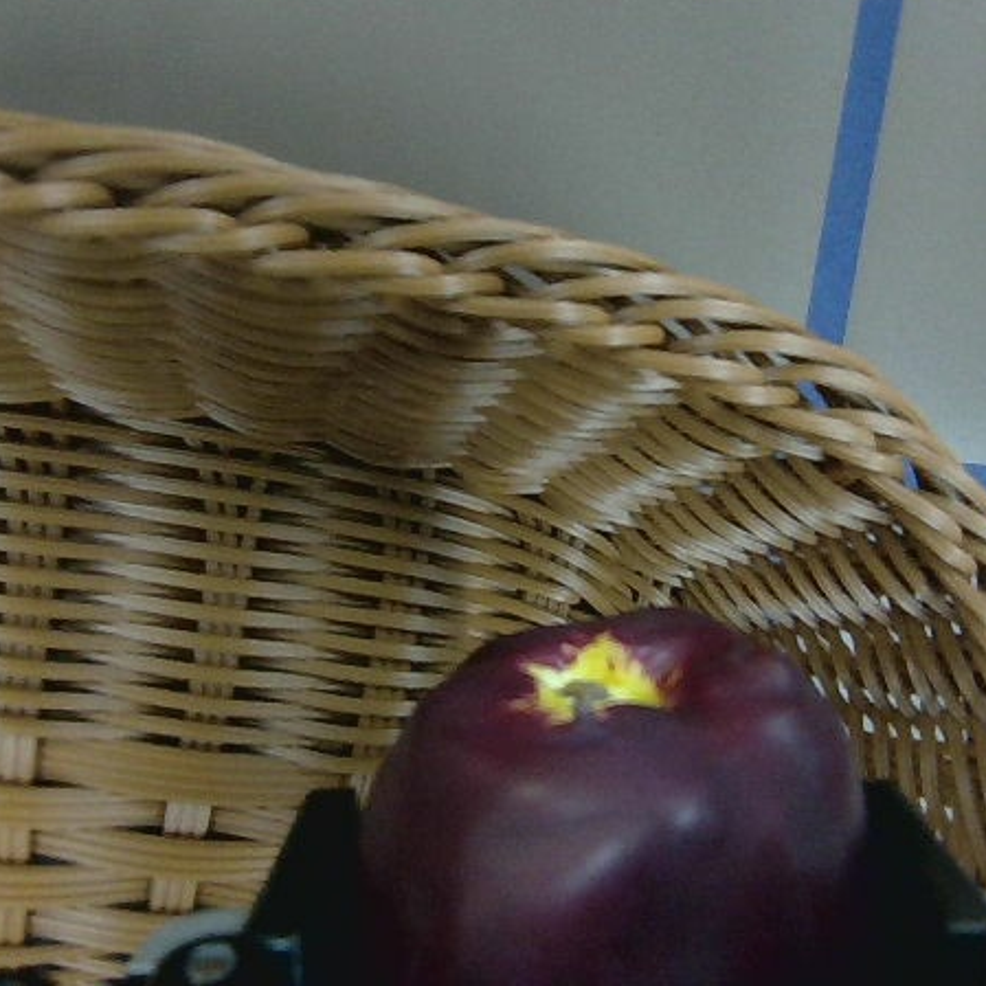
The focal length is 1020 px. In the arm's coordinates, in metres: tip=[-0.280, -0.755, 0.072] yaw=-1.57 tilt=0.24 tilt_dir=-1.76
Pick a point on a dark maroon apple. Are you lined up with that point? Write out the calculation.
Dark maroon apple: pixel (620, 800)
Spot straight below the gripper: (510, 694)
Error right in the image ~ -0.009 m (as if seen from straight overhead; perspective puts the point's pixel right of the landing spot)
Error up in the image ~ 0.024 m (as if seen from straight overhead; perspective puts the point's pixel below the landing spot)
Image right, in the arm's axes = (cos(yaw), sin(yaw)) = (cos(-1.57), sin(-1.57)) = (0.001, -1.000)
Image up, in the arm's axes = (-sin(yaw), cos(yaw)) = (1.000, 0.001)
Move = error right * image right + error up * image up = -0.009 * (0.001, -1.000) + 0.024 * (1.000, 0.001) = (0.024, 0.009) m
Goal = tip + move = (-0.280, -0.755) + (0.024, 0.009) = (-0.256, -0.746) m
Length of the move = sqrt(0.024**2 + 0.009**2) = 0.026 m
Lined up (within 0.02 m)? 0.026 >= 0.02, so no
